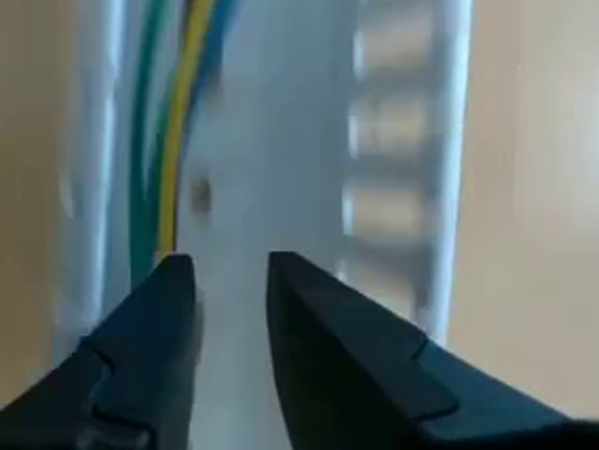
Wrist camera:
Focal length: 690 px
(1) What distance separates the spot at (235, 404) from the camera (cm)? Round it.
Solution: In this image, the depth of the spot at (235, 404) is roughly 14cm.
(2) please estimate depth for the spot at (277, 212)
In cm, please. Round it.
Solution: Relative to the camera, the spot at (277, 212) sits at a depth of 13cm.
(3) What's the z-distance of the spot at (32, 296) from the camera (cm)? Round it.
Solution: From where the picture was taken, the spot at (32, 296) is about 12cm away.
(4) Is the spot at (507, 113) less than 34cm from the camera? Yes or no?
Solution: Yes.
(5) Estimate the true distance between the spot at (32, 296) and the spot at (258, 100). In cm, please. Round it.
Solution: From the spot at (32, 296) to the spot at (258, 100) it is 6cm.
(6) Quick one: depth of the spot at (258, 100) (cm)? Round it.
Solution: Measured from the camera, the spot at (258, 100) is 13cm away.
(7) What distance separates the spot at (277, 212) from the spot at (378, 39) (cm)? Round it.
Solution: distance from the spot at (277, 212) to the spot at (378, 39) is roughly 4cm
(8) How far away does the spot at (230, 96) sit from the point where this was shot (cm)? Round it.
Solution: Relative to the camera, the spot at (230, 96) sits at a depth of 13cm.
